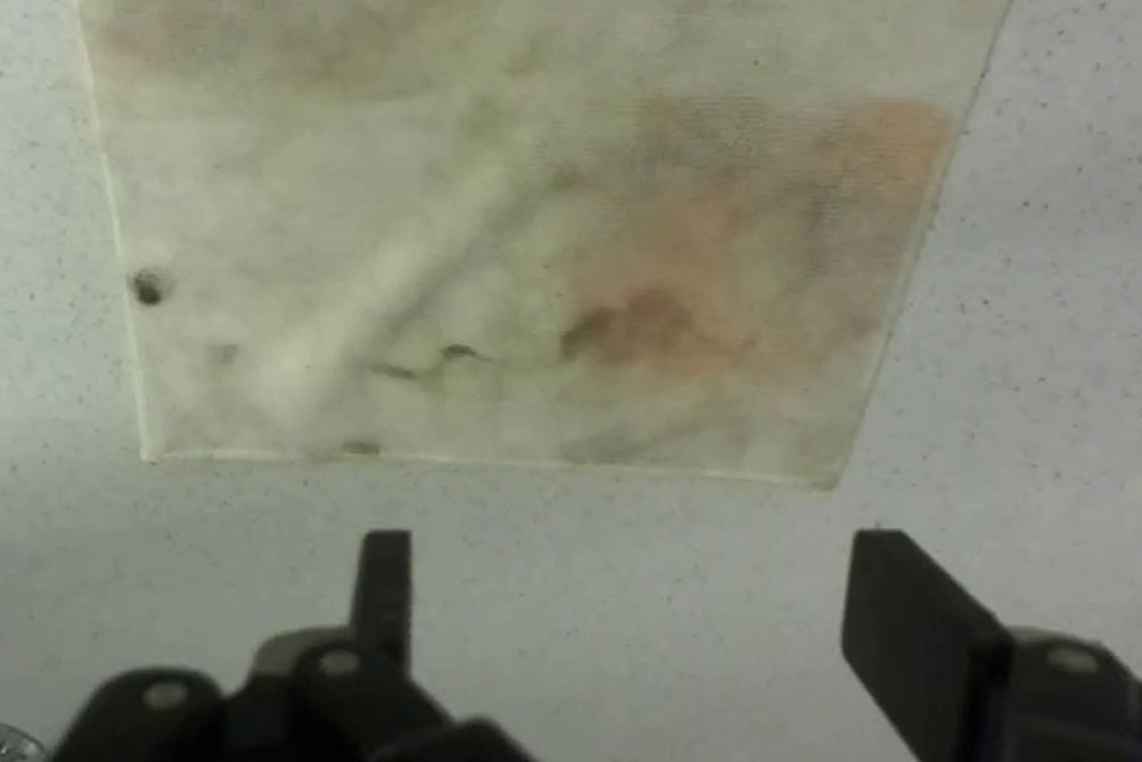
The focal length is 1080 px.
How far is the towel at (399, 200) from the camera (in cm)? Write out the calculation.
Physical size ≈ 29.0 cm
Edges: (109, 200), (935, 200)
Size in pixels = 935 - 109 = 826 px
Depth = focal length × physical size / size in pixels = 1080 × 29.0 / 826 = 37.9 cm
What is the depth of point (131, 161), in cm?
38.3
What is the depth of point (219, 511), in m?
0.50
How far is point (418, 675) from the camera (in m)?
0.56
